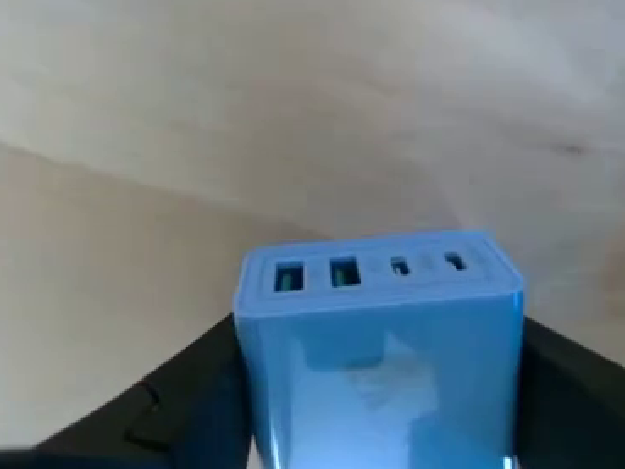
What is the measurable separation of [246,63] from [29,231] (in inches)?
2.07

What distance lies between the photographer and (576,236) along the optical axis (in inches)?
4.30

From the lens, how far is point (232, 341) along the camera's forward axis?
90 mm

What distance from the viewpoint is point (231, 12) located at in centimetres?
9.3

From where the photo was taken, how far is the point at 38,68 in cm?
9.6

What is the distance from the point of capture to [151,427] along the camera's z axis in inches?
2.48

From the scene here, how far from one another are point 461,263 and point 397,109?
30mm

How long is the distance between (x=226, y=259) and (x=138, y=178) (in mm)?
23

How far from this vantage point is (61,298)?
4.42 inches

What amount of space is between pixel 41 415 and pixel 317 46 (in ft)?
0.32

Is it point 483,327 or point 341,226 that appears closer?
point 483,327

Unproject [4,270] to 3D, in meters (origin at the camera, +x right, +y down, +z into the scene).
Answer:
(-0.060, 0.007, 0.110)

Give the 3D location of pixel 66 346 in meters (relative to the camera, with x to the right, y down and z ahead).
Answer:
(-0.051, 0.023, 0.116)

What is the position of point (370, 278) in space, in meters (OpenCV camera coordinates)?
(0.009, 0.007, 0.089)

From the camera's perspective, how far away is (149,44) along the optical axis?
95mm

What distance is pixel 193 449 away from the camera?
67 mm

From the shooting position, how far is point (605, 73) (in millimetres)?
98

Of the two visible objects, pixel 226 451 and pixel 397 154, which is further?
pixel 397 154

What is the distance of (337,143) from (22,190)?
59 millimetres

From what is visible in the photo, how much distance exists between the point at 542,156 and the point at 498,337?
0.04 metres
